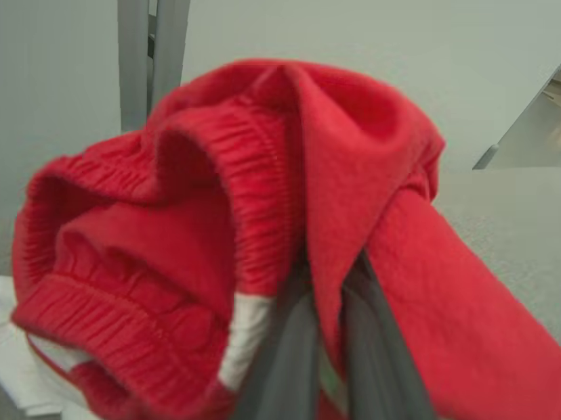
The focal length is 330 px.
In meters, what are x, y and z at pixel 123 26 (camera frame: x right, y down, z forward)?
(-0.192, -0.226, 0.419)

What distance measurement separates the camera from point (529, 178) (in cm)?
47.8

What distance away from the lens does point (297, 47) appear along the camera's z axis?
20.26 inches

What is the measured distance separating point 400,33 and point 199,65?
0.35m

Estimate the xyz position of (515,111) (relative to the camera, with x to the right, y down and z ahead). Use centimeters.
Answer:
(68.6, -28.7, 88.1)

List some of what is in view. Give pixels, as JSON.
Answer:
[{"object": "red garment", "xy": [266, 214]}]

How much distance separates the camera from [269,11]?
46.0 cm

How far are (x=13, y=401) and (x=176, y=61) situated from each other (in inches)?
16.86

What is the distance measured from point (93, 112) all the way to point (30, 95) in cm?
7.2

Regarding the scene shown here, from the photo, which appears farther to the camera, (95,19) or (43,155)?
(43,155)

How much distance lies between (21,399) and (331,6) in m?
0.54

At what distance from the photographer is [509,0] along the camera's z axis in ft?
1.91

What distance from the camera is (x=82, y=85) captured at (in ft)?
1.49

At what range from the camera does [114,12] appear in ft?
1.33

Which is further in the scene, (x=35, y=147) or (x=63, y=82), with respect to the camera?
(x=35, y=147)

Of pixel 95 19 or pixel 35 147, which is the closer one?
pixel 95 19

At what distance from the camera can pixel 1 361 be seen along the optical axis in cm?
16.9

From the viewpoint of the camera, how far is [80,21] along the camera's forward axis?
1.308 feet
